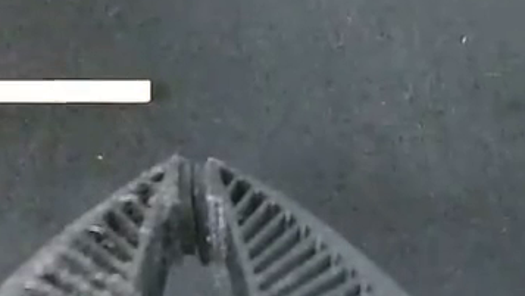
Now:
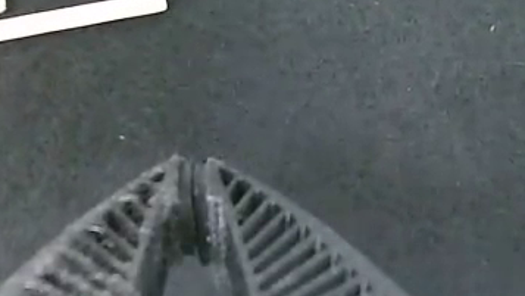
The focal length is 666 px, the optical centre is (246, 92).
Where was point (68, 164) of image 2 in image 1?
[47, 185]
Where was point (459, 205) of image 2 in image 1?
[435, 216]
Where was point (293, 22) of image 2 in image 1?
[268, 39]
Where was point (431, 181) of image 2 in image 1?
[407, 193]
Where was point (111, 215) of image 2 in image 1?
on the gripper
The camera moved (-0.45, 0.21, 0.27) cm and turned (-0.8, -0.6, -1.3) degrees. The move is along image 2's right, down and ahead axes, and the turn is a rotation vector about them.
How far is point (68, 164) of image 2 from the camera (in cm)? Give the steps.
Same point in image 1: (47, 185)
Lens distortion: small
Without the rotation = (47, 185) rotated by (0.8, 0.6, 1.3) degrees = (53, 171)
Disparity in x = 53 - 68 = -15 px
Pixels from centre = 53 - 246 = -193 px
Depth = (focal length * move right - pixels from centre * move ahead) / disparity = (666 * (-0.45) - (-193) * 0.27) / (-15) = (-299.7 - (-52.11)) / (-15) = -247.59 / (-15) = 16.5 cm
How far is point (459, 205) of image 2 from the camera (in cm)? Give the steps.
Same point in image 1: (435, 216)
Lens distortion: small
Without the rotation = (435, 216) rotated by (0.8, 0.6, 1.3) degrees = (439, 211)
Disparity in x = 439 - 459 = -20 px
Pixels from centre = 439 - 246 = 193 px
Depth = (focal length * move right - pixels from centre * move ahead) / disparity = (666 * (-0.45) - 193 * 0.27) / (-20) = (-299.7 - 52.11) / (-20) = -351.81 / (-20) = 17.6 cm
